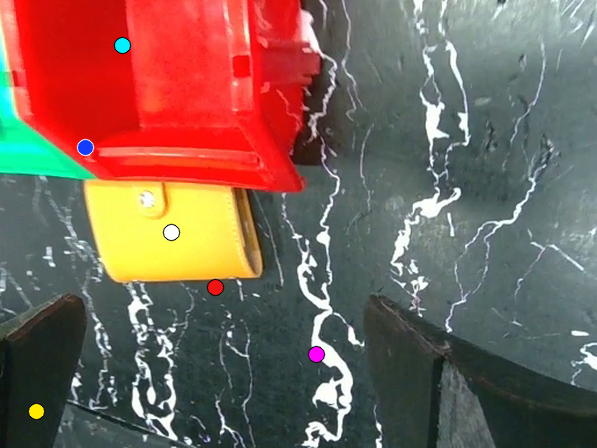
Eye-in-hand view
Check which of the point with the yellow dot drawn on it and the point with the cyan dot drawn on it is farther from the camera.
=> The point with the cyan dot drawn on it
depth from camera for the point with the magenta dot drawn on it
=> Approximately 29.1 centimeters
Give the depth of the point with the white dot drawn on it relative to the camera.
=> Approximately 27.8 centimeters
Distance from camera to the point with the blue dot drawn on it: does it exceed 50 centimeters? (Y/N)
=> N
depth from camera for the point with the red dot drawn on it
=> Approximately 30.4 centimeters
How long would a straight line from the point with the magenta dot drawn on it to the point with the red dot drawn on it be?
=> Approximately 7.2 centimeters
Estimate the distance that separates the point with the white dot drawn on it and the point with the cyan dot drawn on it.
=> Approximately 10.5 centimeters
